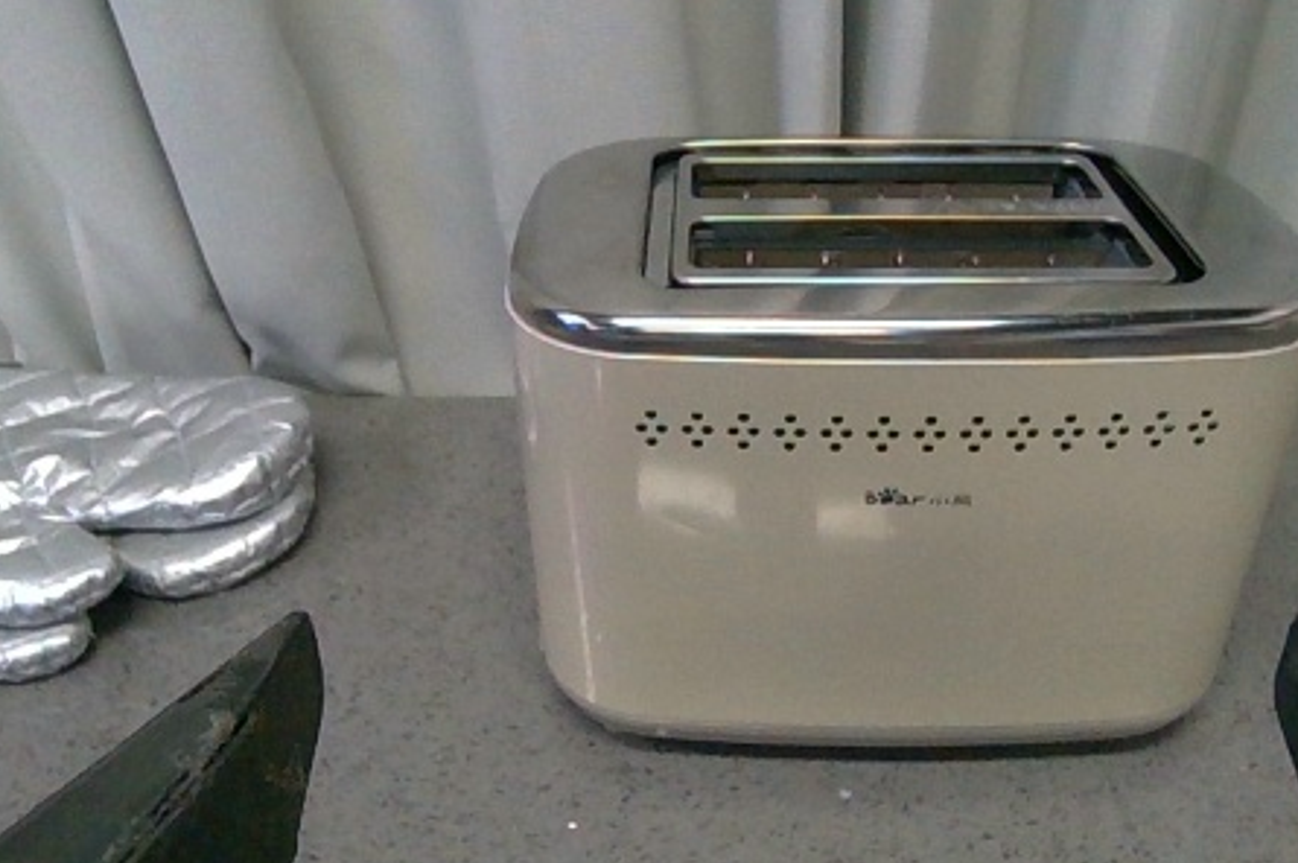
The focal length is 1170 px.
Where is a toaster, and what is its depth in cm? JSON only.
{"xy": [908, 427], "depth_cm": 33.5}
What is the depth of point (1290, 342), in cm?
33.1
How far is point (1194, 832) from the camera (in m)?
0.392
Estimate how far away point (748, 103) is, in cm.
56.2
